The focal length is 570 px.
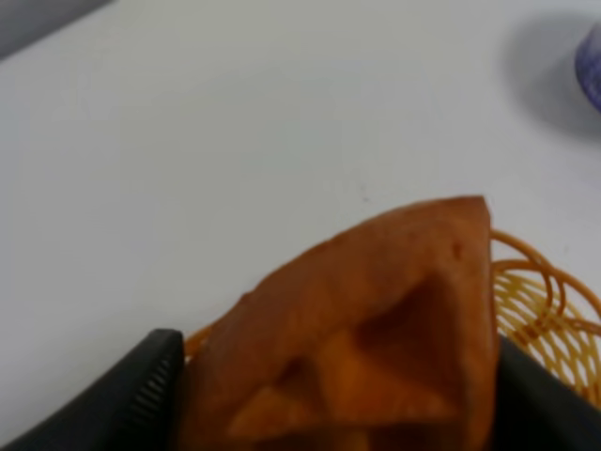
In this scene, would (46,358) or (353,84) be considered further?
(353,84)

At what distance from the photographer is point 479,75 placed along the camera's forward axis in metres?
0.306

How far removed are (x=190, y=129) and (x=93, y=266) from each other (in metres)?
0.082

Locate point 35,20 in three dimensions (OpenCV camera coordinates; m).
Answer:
(-0.142, -0.110, 0.302)

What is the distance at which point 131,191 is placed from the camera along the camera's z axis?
0.879 feet

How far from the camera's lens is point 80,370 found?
233mm

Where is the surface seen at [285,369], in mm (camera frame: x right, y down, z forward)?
(-3, 18, 74)

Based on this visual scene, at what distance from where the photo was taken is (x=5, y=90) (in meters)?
0.286

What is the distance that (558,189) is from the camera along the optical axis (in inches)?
11.01

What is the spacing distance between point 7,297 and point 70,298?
0.081 feet

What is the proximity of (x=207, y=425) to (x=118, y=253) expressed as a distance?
19.0 cm

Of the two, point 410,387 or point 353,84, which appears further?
point 353,84

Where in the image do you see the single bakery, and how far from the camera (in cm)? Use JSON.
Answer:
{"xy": [376, 329], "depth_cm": 7.7}

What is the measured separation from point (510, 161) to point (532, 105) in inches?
1.49

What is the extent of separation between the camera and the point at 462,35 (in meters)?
0.319

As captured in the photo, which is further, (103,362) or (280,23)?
(280,23)

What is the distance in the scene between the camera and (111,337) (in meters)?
0.240

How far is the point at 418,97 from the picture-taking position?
299 millimetres
